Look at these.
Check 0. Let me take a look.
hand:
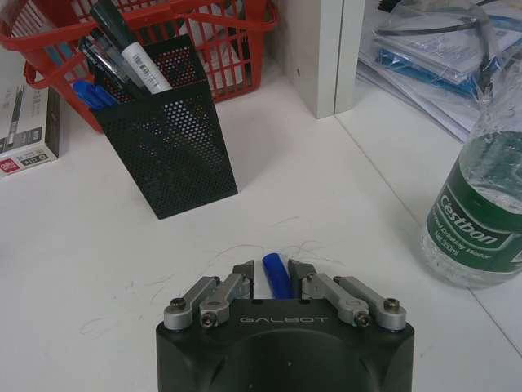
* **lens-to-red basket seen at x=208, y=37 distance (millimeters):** 294
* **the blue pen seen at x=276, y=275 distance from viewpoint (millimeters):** 212
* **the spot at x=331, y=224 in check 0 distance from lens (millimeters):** 248
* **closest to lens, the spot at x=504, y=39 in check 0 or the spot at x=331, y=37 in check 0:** spot at x=331, y=37 in check 0
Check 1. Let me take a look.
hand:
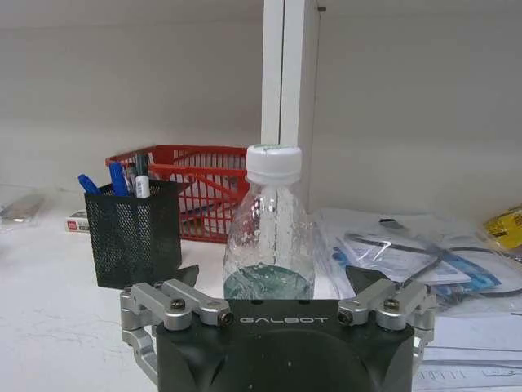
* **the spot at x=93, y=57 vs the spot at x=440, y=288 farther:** spot at x=93, y=57
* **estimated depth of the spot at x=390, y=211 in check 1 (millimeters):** 562
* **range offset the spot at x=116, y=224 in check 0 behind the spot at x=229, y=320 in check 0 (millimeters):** 150
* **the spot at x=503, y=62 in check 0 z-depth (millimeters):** 301
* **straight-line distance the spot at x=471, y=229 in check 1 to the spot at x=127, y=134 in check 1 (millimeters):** 619
